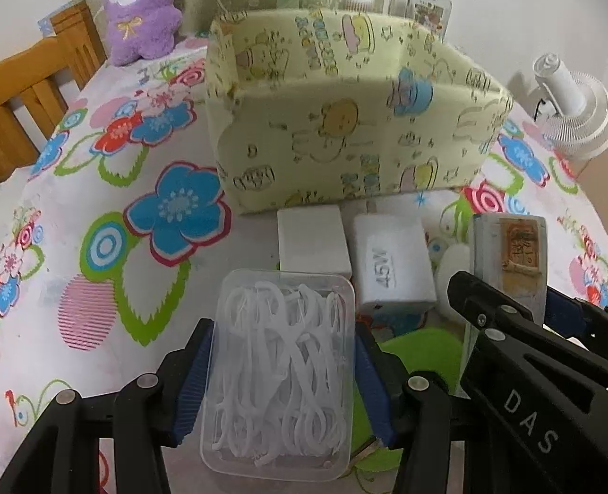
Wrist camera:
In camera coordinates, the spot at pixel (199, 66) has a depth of 12.7 in.
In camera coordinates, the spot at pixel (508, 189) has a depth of 9.1 in.
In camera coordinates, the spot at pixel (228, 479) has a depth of 4.6 in.
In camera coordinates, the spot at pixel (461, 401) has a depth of 2.7 in.
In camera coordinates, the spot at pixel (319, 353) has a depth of 4.4 in.
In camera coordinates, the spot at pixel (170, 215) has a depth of 7.7 in.
